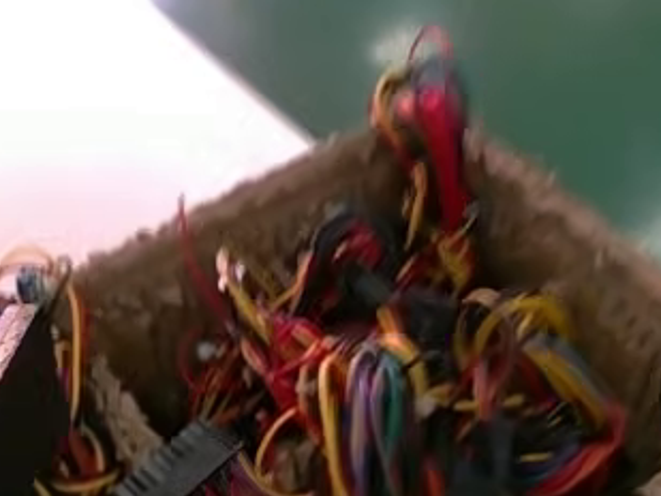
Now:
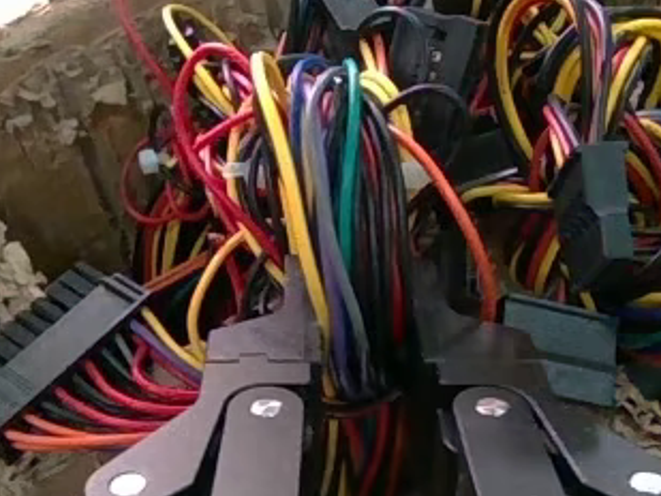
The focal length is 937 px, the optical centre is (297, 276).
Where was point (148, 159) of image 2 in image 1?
[205, 350]
